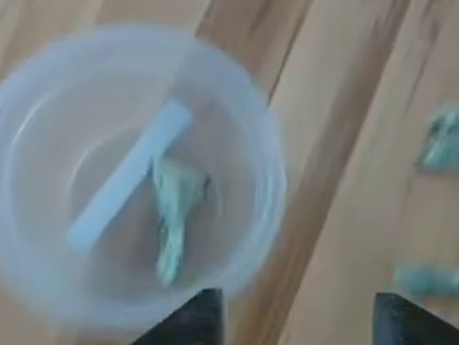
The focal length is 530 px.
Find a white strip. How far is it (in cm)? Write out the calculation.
Location: (172, 119)
Edges: (72, 245), (182, 106)
Span in pixels = sqrt((182 - 72)^2 + (245 - 106)^2) = 177 px
Physical span ≈ 7.8 cm
Depth = focal length * physical span / span in pixels = 530 * 7.8 / 177 = 23.4 cm
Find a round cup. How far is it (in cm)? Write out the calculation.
Location: (74, 105)
Edges: (126, 25), (126, 329)
Span in pixels = 329 - 25 = 304 px
Physical span ≈ 13.6 cm
Depth = focal length * physical span / span in pixels = 530 * 13.6 / 304 = 23.7 cm
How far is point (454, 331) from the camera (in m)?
0.09
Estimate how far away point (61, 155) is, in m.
0.23
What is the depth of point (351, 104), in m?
0.25
